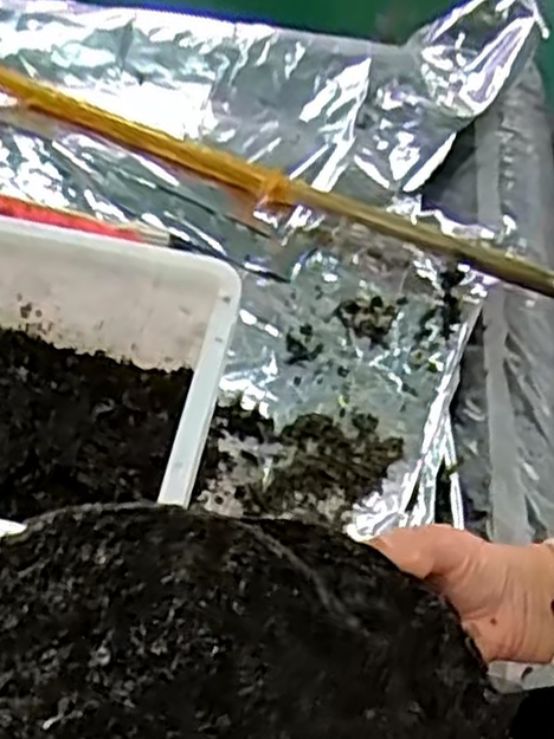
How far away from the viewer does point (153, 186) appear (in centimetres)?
91.1

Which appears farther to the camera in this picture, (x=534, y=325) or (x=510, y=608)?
(x=534, y=325)

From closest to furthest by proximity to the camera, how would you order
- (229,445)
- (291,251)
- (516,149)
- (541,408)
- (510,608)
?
(510,608)
(229,445)
(541,408)
(291,251)
(516,149)

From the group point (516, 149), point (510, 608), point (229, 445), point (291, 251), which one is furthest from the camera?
point (516, 149)

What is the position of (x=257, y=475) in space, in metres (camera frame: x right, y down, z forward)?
(-0.016, 0.089, 0.705)

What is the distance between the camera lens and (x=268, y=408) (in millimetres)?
760

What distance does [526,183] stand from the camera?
3.424 feet

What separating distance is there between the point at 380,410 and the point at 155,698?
20.33 inches

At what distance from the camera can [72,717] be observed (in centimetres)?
26.5

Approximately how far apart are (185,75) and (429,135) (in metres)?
0.274

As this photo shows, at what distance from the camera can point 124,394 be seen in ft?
2.366

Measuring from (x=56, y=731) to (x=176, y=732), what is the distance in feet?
0.132

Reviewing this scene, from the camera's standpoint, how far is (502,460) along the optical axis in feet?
2.518

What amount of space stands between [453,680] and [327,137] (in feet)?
2.561

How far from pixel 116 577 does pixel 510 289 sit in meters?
0.672

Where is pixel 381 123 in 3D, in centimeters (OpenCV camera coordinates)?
(11.1, -25.1, 102.8)

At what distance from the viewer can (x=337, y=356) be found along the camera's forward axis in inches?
31.68

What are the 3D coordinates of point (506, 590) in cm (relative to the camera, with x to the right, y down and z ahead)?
(10.7, 10.3, 39.2)

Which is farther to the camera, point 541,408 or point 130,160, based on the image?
point 130,160

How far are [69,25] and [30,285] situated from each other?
1.611 feet

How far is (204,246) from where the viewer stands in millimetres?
887

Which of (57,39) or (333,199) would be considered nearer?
(333,199)

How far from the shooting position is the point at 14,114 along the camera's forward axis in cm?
94.1
